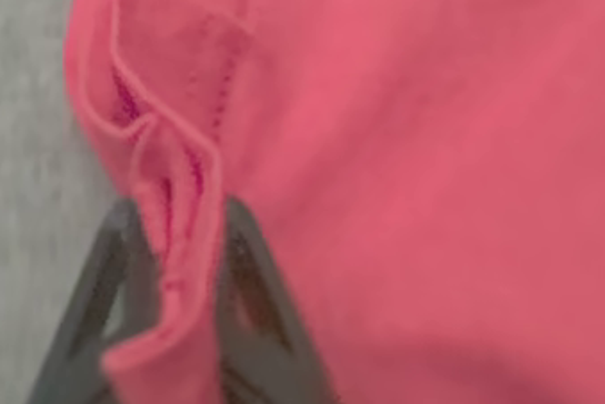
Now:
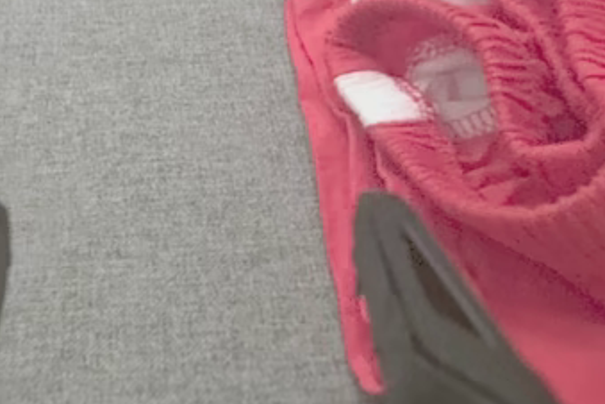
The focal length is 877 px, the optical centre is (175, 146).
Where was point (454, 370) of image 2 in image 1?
on the gripper
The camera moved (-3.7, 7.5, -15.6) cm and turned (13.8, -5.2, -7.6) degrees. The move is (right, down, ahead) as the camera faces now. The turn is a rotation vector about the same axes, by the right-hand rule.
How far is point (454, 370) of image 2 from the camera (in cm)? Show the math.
In image 1: it moves with the camera, so can't triangulate
Estimated depth ≈ 8.0 cm
